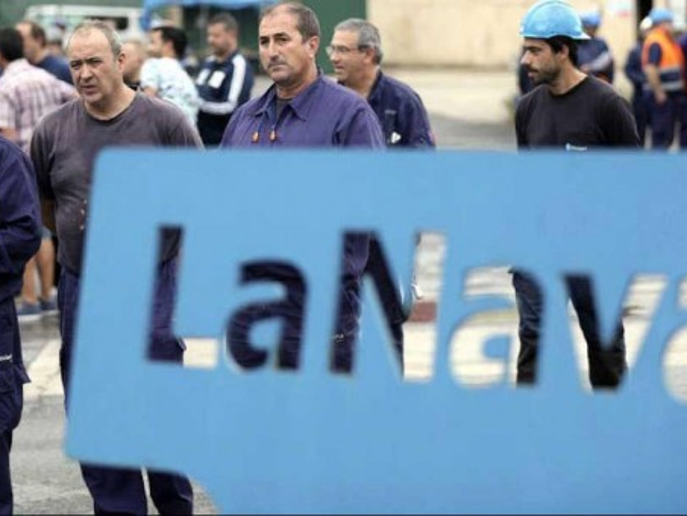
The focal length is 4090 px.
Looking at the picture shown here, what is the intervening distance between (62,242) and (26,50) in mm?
13937

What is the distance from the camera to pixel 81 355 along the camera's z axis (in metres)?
8.63

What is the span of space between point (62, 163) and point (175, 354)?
165cm

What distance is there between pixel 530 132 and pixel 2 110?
8452 mm

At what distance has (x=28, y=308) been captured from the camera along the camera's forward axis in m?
26.3

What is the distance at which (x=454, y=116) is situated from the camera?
62.6 m

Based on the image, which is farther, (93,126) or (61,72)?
(61,72)

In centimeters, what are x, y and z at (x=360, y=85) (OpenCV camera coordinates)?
(7, -77, 1830)

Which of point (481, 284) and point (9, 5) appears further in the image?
point (9, 5)

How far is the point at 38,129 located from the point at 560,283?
20.8ft

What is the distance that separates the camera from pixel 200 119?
27.4m

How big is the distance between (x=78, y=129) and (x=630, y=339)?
8.44 meters

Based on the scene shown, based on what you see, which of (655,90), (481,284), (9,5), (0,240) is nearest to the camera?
(0,240)

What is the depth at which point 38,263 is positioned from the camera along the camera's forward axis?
26.7m

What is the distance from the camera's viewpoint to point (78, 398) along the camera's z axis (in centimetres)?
866

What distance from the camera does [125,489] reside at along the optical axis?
1376 centimetres

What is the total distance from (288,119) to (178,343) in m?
1.18

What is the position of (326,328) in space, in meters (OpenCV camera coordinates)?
(-0.03, 0.15, 8.50)

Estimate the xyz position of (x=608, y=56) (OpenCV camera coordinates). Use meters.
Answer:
(2.43, -1.84, 37.38)

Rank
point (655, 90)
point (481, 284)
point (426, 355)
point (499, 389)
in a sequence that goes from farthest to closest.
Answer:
point (655, 90), point (481, 284), point (426, 355), point (499, 389)

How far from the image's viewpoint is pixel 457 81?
79.1m

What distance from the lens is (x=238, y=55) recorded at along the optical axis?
2784 cm

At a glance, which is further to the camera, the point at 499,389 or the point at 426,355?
the point at 426,355
